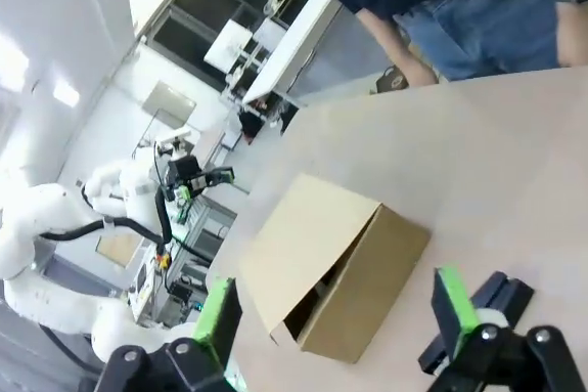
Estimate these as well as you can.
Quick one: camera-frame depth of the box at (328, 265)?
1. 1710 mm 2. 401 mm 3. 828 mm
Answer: 2
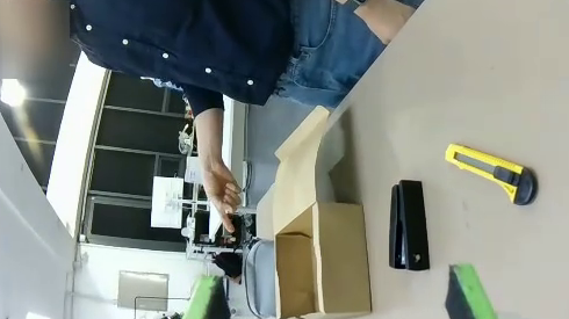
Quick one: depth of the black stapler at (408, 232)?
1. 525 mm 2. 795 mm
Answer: 1
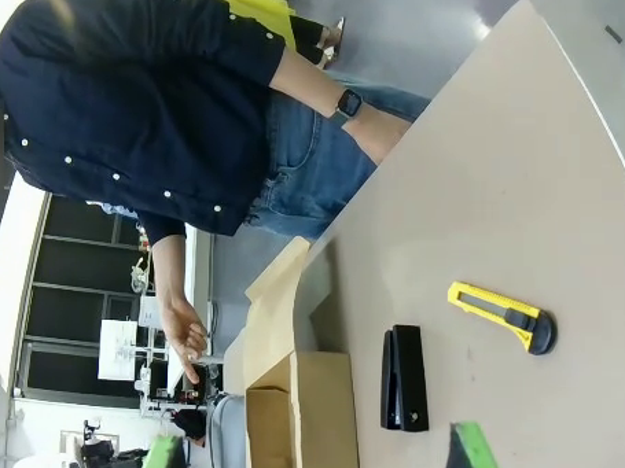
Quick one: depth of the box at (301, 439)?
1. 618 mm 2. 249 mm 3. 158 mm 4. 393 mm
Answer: 1
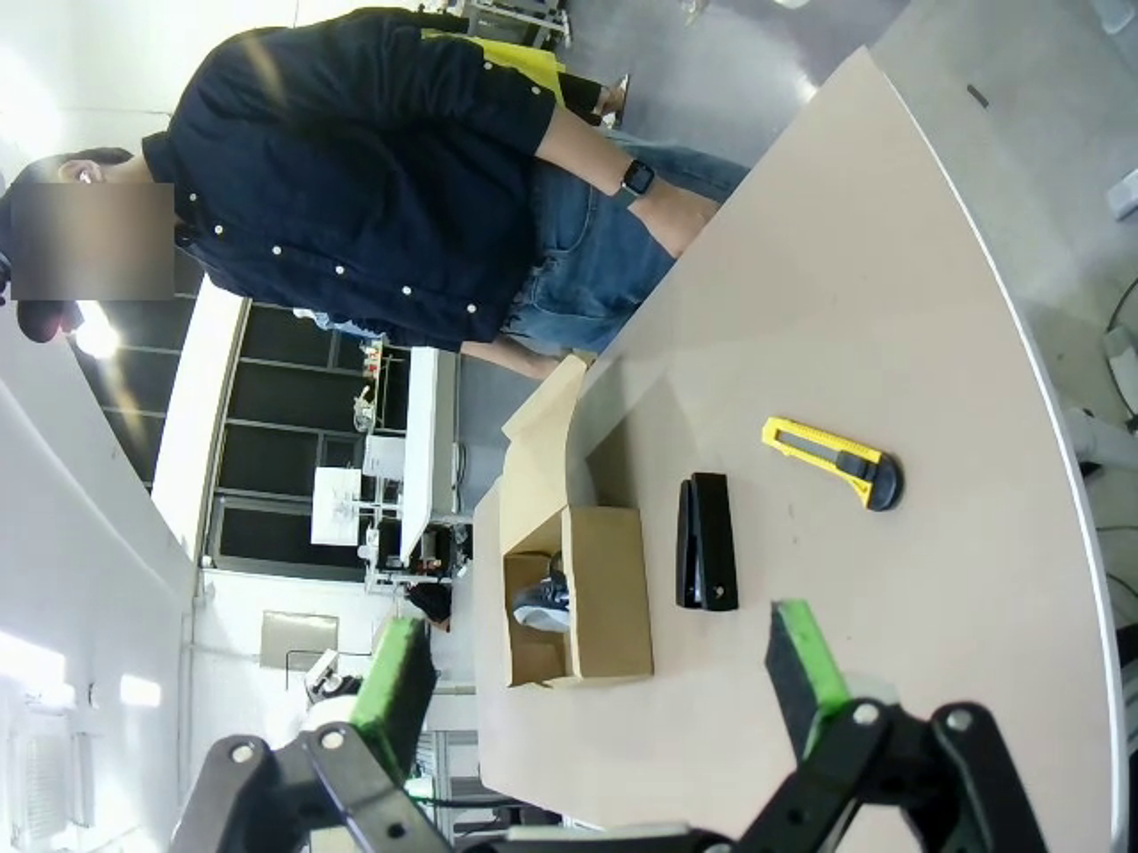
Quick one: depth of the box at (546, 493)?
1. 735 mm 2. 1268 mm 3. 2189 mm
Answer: 1
